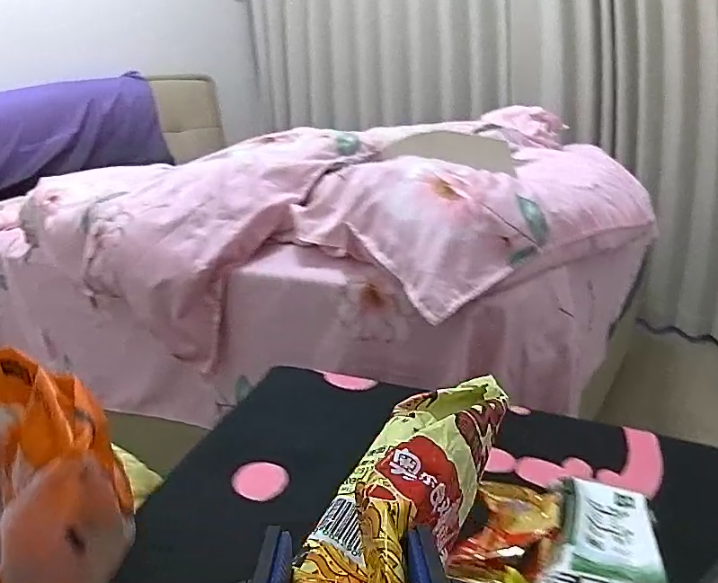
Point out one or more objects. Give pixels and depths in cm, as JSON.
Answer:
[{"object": "table", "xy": [200, 511], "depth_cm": 34.4}, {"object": "yellow wrapper", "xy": [390, 511], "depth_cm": 12.1}]

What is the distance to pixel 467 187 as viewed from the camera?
59.6cm

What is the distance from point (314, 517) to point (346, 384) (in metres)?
0.19

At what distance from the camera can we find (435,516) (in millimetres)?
128

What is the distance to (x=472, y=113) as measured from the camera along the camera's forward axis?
2353 mm

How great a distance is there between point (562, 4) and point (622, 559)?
7.521 ft

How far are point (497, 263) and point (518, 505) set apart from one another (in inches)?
11.61

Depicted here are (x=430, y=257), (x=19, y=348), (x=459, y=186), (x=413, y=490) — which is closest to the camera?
(x=413, y=490)

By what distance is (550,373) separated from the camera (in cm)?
60.9

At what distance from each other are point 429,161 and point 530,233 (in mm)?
145

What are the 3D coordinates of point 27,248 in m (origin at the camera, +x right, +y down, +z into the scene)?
(-0.788, -0.139, 1.170)

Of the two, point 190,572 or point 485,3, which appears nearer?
point 190,572

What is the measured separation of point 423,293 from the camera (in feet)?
1.72

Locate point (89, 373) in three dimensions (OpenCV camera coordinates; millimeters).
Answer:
(-564, 152, 1061)

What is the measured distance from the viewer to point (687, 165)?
187.0 cm

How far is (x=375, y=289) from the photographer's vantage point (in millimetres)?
615

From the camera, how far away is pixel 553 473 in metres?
0.40

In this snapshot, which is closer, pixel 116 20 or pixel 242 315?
pixel 242 315
